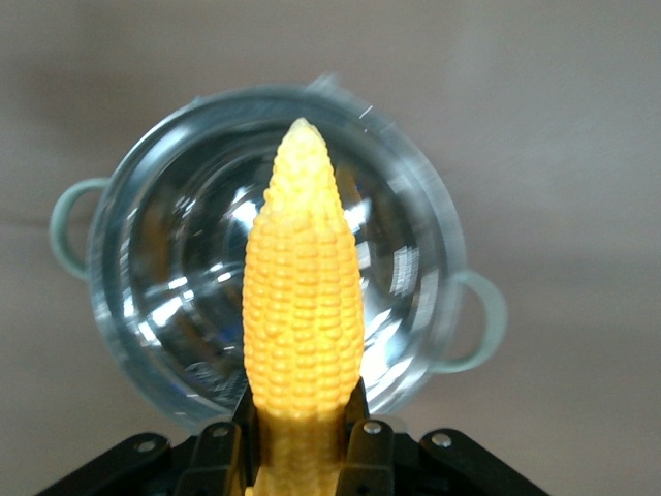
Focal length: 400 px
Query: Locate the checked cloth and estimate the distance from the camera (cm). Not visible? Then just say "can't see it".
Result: can't see it
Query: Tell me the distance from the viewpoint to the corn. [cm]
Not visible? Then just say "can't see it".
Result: Roughly 13.2 cm from the viewpoint.
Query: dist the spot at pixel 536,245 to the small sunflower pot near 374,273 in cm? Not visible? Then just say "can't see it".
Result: can't see it
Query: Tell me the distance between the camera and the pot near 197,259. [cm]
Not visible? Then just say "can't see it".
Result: Around 33.0 cm.
